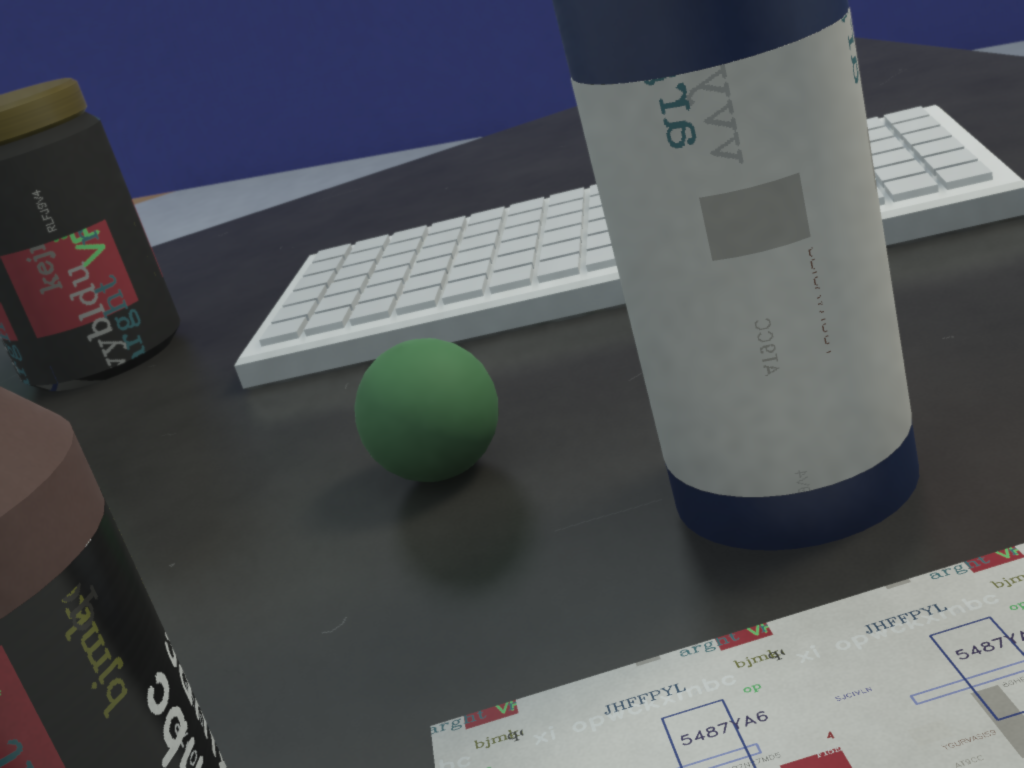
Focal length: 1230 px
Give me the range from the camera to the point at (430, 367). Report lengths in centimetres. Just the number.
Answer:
35.0
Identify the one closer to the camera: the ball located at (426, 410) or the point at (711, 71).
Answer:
point at (711, 71)
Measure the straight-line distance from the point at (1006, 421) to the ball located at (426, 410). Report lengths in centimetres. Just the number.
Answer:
15.4
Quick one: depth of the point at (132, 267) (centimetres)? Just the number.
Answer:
54.5
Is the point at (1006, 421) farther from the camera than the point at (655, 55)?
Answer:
yep
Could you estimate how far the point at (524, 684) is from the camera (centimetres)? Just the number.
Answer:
27.0
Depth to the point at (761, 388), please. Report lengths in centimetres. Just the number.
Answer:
27.3
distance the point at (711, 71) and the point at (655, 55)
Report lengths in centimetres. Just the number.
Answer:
1.2
